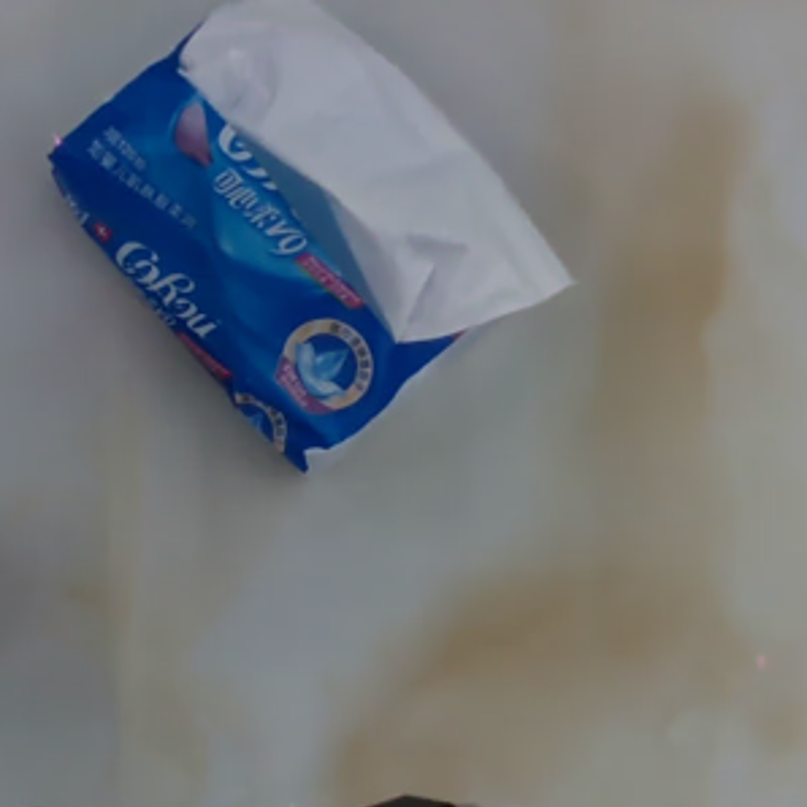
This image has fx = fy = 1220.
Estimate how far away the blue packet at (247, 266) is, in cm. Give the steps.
True span ≈ 13.0 cm
Opposite edges: (98, 109), (383, 411)
Apparent span = √((383 - 98)² + (411 - 109)²) = 415 px
Distance = focal length × true span / apparent span = 1220 × 13.0 / 415 = 38.2 cm
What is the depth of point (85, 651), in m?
0.44
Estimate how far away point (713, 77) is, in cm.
43.6
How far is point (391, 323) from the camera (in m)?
0.38
